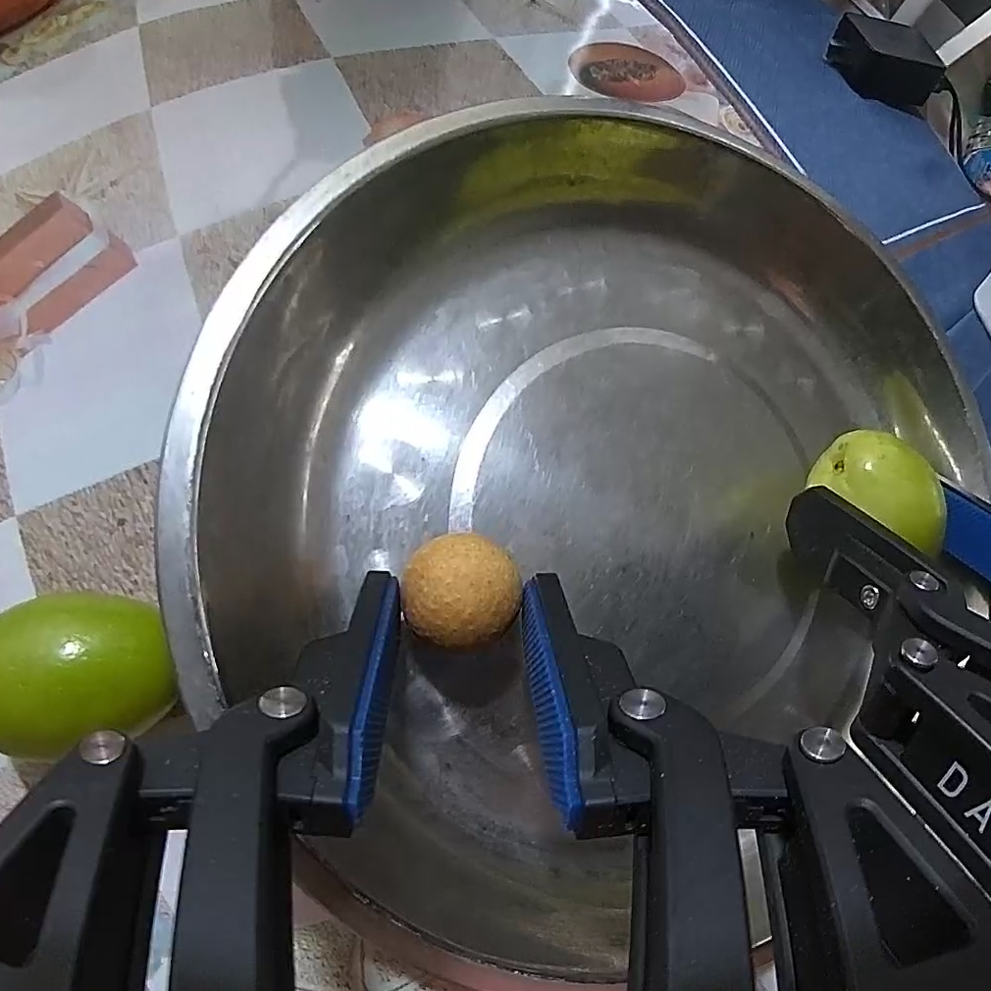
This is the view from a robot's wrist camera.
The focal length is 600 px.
**Question:** Set the gripper width for the small tan round fruit at (462, 582): how wide is it? Tell me briefly.
**Answer:** Just about 2.4 centimetres.

**Question:** If you measured from the camera, would the green fruit at (876, 472) or the steel bowl at (588, 335) be closer? Tell me briefly.
**Answer:** The green fruit sits closer.

**Question:** what's the real distance the green fruit at (876, 472) to the small tan round fruit at (462, 582)
Tell me briefly.
**Answer:** Roughly 10.6 centimetres in a straight line.

